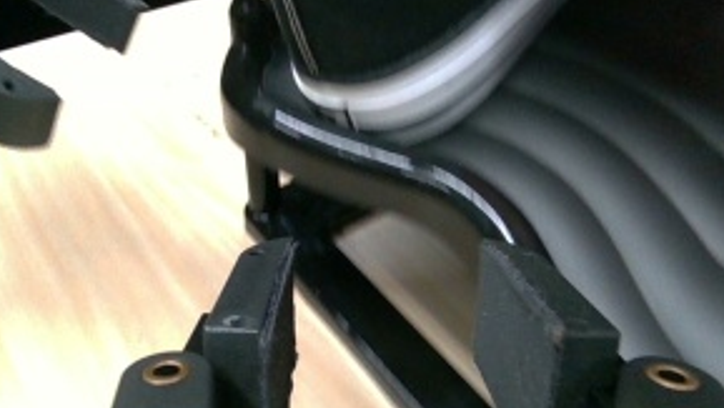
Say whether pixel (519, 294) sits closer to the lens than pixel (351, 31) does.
Yes.
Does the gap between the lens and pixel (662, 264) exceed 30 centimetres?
No.
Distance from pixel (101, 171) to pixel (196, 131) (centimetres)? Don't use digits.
Seven centimetres.
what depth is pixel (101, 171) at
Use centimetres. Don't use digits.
Thirty-three centimetres.
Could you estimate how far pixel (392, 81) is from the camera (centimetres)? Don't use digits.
Seventeen centimetres.
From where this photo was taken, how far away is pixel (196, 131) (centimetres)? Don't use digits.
Thirty-six centimetres.
